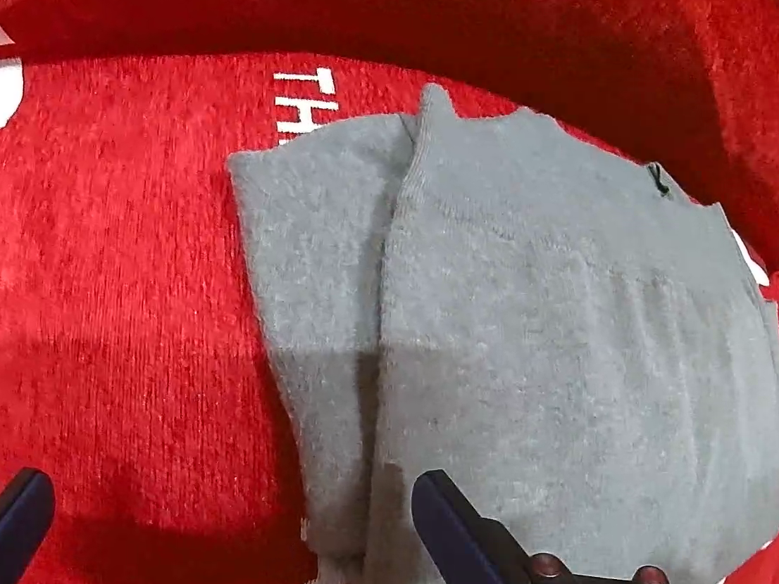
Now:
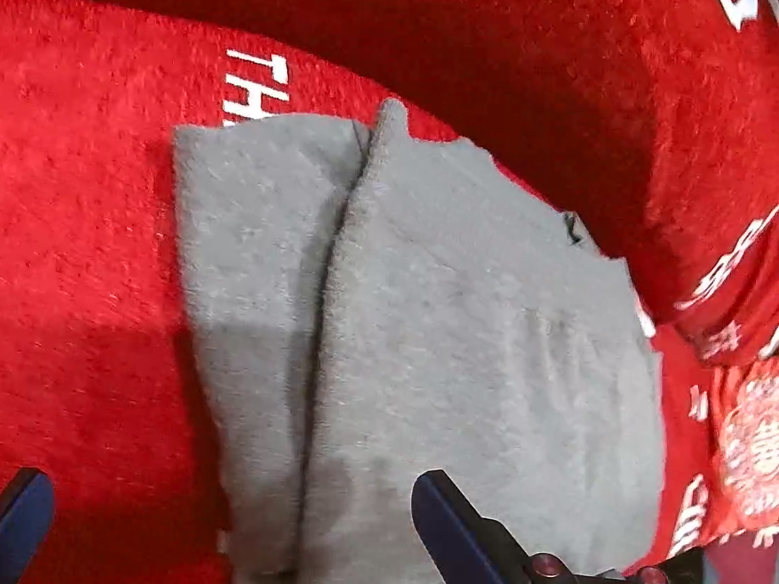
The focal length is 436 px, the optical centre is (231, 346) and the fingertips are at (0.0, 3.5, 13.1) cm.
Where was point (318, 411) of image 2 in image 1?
[380, 399]
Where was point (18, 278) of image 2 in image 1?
[112, 308]
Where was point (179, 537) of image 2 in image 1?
[263, 527]
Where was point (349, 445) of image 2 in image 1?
[415, 429]
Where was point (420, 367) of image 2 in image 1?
[492, 346]
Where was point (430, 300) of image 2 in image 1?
[496, 277]
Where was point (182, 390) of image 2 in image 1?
[260, 388]
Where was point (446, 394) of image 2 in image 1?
[524, 371]
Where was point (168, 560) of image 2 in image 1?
[254, 548]
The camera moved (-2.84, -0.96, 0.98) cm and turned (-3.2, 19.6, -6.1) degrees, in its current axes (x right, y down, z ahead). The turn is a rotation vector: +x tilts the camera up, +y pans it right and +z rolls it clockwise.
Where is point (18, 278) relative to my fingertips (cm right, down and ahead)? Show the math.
In image 1: (112, 308)
Lens distortion: too large to triangulate
Depth: about 14.1 cm
Right of the camera: about -7.6 cm
Down from the camera: about -2.4 cm
Offset = (right, down, depth) - fingertips = (-7.6, -2.4, 14.1) - (0.0, 3.5, 13.1) = (-7.6, -5.9, 1.0) cm
Between the fingers? no
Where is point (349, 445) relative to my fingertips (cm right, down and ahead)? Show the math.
In image 1: (415, 429)
Lens distortion: too large to triangulate
Depth: about 14.1 cm
Right of the camera: about 4.0 cm
Down from the camera: about 3.3 cm
Offset = (right, down, depth) - fingertips = (4.0, 3.3, 14.1) - (0.0, 3.5, 13.1) = (4.0, -0.2, 1.0) cm
Between the fingers? maybe
